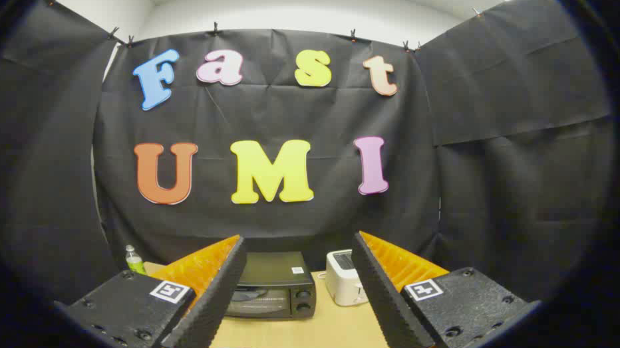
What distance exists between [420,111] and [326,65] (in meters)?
0.590

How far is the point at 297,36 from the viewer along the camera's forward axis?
953mm

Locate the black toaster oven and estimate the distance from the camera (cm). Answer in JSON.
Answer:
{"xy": [273, 285], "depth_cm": 46.4}

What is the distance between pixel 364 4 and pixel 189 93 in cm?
143.5

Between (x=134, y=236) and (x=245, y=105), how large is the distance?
0.902 metres

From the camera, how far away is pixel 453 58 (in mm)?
805

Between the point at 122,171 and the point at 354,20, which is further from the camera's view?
the point at 354,20

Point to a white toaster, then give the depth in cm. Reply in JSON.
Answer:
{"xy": [345, 277], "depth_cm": 53.5}

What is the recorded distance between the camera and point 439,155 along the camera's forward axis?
3.321 ft

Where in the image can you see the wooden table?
(333, 336)

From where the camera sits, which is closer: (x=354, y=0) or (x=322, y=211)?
(x=322, y=211)

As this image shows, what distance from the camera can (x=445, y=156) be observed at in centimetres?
97.7

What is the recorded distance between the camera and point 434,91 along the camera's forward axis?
3.210 feet

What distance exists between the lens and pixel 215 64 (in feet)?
2.792

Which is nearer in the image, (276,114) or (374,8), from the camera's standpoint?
(276,114)

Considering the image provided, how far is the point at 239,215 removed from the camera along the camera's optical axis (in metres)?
0.839

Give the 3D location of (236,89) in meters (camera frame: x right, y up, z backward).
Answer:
(-0.342, 0.443, -0.881)

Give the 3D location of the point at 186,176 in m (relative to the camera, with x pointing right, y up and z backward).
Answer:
(-0.519, -0.024, -0.799)

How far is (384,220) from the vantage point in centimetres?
97.2

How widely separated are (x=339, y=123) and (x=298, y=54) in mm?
483

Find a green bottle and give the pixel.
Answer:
[134,260]
